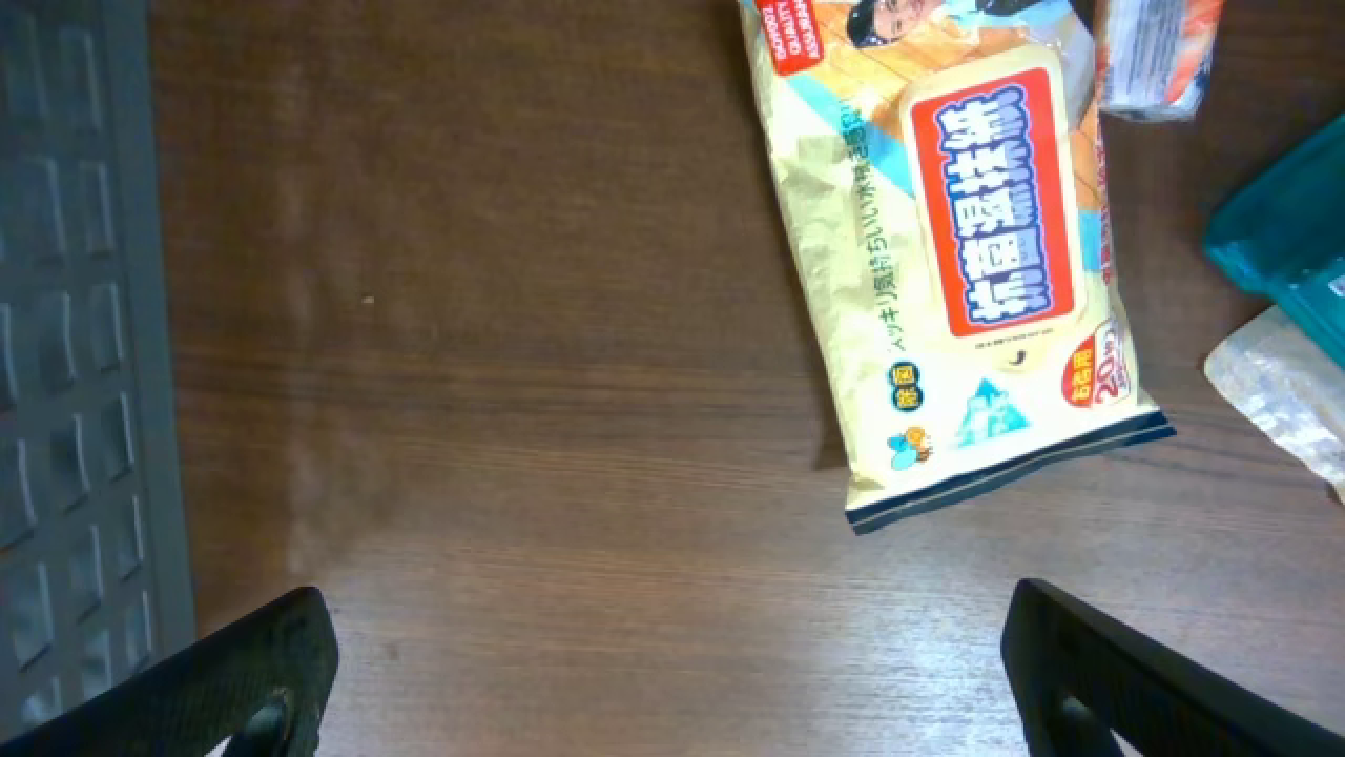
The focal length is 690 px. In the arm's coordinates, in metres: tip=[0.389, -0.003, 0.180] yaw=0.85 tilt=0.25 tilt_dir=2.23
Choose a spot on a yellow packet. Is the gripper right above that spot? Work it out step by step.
Yellow packet: at (927, 95)
Where the gripper would land: (649, 365)
Gap right in the picture ≈ 0.095 m
Gap up in the picture ≈ 0.099 m
Picture right, in the arm's axes = (cos(yaw), sin(yaw)) = (cos(0.85), sin(0.85)) = (0.660, 0.751)
Picture up, in the arm's axes = (-sin(yaw), cos(yaw)) = (-0.751, 0.660)
Move = gap right * picture right + gap up * picture up = 0.095 * (0.660, 0.751) + 0.099 * (-0.751, 0.660) = (-0.012, 0.137) m
Goal = tip + move = (0.389, -0.003) + (-0.012, 0.137) = (0.377, 0.134) m
Distance to move = sqrt((-0.012)^2 + 0.137^2) = 0.138 m
Lined up (within 0.02 m)? 0.138 >= 0.02, so no
